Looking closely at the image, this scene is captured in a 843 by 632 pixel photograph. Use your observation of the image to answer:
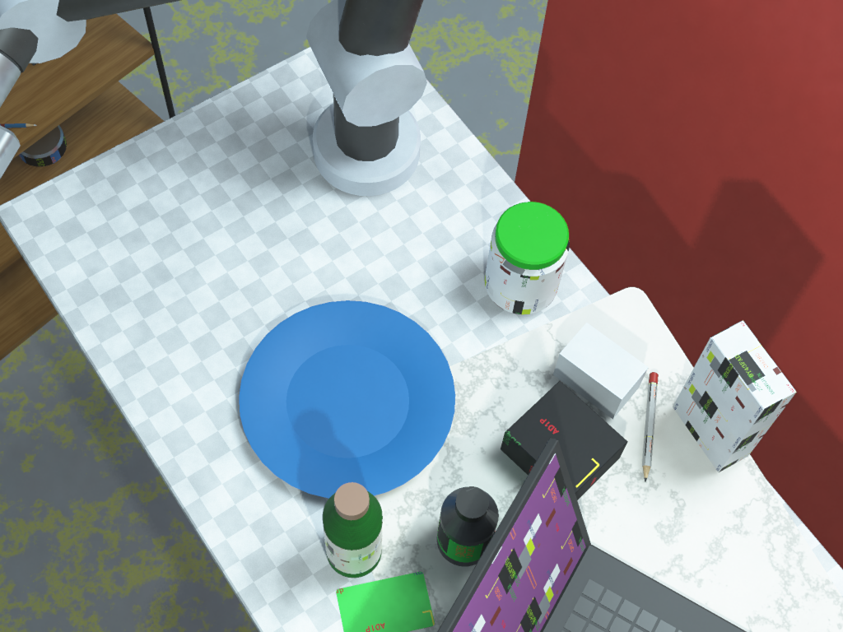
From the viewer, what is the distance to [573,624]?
46.54 inches

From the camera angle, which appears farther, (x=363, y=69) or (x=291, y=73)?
(x=291, y=73)

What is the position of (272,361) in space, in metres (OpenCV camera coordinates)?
(-0.155, 0.047, 1.296)

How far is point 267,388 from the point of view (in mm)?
1283

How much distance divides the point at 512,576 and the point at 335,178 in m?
0.522

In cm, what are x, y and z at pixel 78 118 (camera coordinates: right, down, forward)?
(-61.7, -35.6, 225.4)

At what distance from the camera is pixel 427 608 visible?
1196 millimetres

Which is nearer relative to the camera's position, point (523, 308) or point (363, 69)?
point (363, 69)

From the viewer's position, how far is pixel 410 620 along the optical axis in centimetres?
119.1

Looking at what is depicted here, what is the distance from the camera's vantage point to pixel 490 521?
1145mm

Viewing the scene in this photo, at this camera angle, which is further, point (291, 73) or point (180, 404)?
point (291, 73)

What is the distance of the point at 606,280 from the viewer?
2076mm

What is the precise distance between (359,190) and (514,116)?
1262 mm

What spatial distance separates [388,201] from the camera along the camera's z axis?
4.605ft

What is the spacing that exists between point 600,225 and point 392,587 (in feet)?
3.082

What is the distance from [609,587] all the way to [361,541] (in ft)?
0.842

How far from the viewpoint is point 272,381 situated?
1288 millimetres
